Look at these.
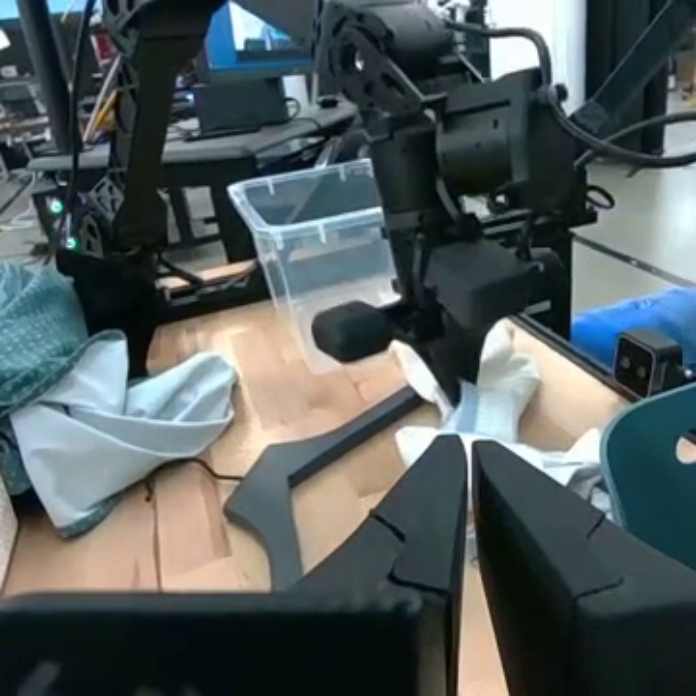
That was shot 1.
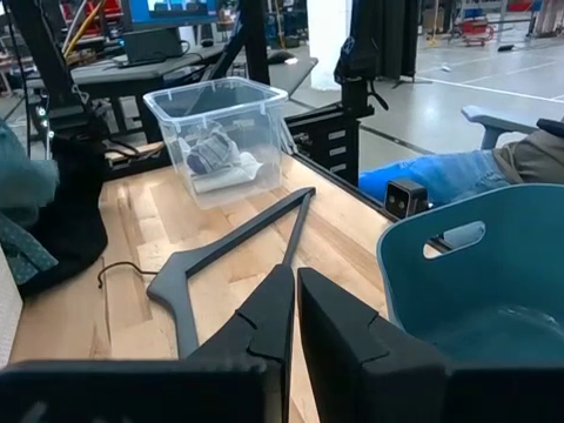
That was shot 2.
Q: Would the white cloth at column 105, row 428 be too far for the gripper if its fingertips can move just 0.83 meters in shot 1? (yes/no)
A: No
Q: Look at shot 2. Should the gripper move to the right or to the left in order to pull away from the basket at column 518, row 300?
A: Left
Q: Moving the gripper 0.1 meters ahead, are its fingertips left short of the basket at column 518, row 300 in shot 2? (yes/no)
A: Yes
